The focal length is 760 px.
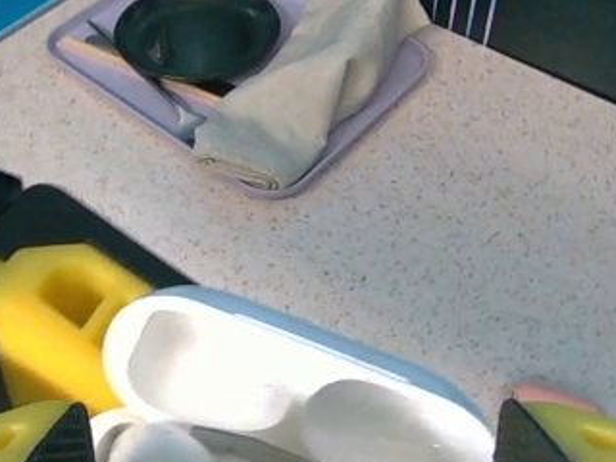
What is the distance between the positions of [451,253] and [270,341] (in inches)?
17.76

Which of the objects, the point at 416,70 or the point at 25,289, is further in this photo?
the point at 416,70

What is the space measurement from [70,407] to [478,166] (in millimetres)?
538

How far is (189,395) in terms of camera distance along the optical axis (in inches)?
4.53

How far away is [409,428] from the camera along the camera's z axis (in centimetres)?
10.9

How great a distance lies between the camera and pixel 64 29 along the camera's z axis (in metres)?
0.70

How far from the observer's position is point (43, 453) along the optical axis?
78 millimetres

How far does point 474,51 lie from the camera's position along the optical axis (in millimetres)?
675

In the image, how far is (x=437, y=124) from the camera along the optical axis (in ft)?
2.04

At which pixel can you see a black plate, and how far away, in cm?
(199,35), 67.8 cm

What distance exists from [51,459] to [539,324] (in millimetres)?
470

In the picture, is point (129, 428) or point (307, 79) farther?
point (307, 79)

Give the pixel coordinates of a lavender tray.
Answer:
(74, 45)

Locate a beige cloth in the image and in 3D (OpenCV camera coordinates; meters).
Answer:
(310, 76), at (0.002, -0.122, 0.585)

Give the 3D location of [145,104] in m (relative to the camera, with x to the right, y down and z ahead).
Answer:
(-0.139, -0.108, 0.635)

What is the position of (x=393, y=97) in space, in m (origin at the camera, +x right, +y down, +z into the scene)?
(0.072, -0.114, 0.634)

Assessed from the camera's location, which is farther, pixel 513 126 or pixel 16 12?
pixel 16 12

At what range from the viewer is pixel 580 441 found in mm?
80

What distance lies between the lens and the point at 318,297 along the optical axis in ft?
1.73

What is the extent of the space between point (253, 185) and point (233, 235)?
0.136ft
